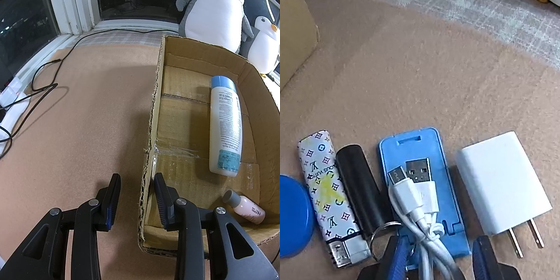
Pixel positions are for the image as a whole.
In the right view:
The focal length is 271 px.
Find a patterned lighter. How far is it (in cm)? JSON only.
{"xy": [330, 199], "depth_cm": 14.1}
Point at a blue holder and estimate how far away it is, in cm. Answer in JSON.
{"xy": [447, 196], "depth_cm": 14.7}
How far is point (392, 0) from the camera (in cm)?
20.8
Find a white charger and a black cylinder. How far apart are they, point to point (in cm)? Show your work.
White charger: at (503, 188), depth ≈ 13.1 cm
Black cylinder: at (361, 188), depth ≈ 14.0 cm
Gap across the image ≈ 7.3 cm
Depth gap = 14.0 - 13.1 = 0.9 cm
Total distance = √(gap across the image² + depth gap²) = √(7.3² + 0.9²) = 7.4 cm
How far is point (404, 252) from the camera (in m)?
0.114
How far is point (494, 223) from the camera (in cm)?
12.6
